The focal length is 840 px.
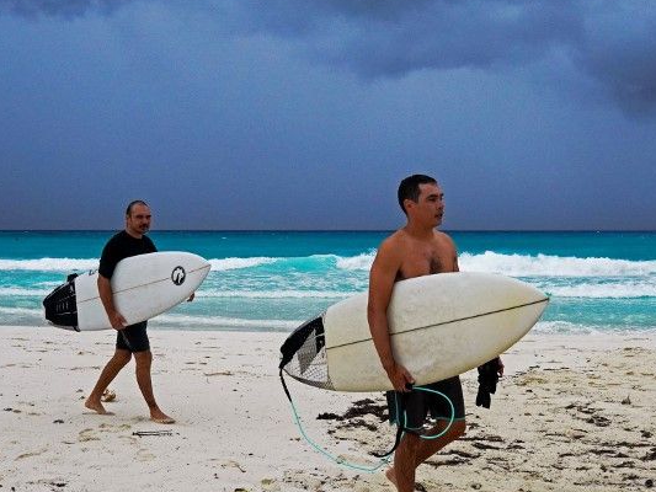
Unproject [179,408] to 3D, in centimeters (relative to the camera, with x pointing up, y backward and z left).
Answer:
(-133, -689, 121)

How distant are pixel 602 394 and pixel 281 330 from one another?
6067 millimetres

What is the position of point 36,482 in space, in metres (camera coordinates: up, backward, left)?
(-1.32, -4.73, 1.62)

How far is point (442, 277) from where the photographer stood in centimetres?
397

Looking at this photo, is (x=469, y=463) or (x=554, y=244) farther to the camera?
(x=554, y=244)

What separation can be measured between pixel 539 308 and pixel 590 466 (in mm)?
1469

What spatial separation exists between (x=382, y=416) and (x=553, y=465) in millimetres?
1787

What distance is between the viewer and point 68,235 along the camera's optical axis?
77448mm

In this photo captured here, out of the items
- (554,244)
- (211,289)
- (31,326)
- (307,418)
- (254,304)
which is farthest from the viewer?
(554,244)

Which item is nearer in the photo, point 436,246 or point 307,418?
point 436,246

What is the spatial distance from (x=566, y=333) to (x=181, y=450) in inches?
310

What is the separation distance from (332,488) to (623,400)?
346cm

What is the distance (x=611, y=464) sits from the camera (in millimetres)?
5166

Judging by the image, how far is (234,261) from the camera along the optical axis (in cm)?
3113

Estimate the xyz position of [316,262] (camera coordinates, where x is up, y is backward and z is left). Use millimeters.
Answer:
(-583, -29245, 376)

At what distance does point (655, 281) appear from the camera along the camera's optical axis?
23312 millimetres

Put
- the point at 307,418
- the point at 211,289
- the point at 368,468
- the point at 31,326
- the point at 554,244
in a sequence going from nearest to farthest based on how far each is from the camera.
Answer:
the point at 368,468 → the point at 307,418 → the point at 31,326 → the point at 211,289 → the point at 554,244

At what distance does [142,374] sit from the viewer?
636 centimetres

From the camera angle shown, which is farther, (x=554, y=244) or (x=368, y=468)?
(x=554, y=244)

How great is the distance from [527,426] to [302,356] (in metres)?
2.39

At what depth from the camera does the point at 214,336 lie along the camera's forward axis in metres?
11.4

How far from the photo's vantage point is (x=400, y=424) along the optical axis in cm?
384

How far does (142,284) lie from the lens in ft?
21.3
